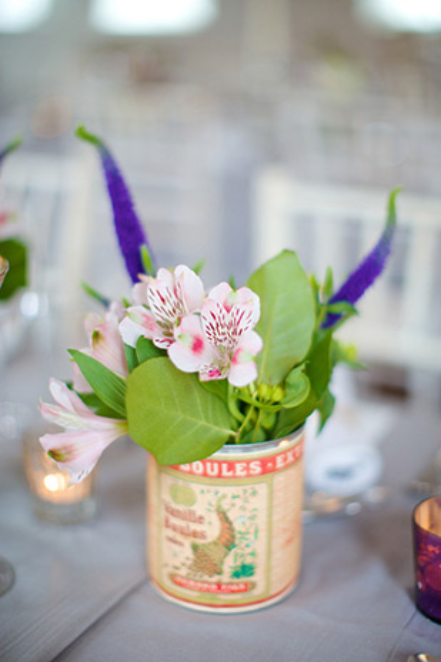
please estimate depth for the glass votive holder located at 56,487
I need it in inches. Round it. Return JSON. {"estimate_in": 33}
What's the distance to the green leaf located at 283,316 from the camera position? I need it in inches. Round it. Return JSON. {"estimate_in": 29}
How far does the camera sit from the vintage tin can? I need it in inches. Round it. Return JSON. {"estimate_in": 29}
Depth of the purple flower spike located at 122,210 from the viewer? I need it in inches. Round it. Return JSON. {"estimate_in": 29}
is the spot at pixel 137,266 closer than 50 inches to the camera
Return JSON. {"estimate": true}
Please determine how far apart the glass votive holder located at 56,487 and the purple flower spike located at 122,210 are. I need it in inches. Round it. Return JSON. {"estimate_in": 9}
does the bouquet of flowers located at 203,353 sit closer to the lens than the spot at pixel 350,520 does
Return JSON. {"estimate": true}
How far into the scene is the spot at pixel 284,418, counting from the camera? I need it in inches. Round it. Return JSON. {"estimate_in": 29}
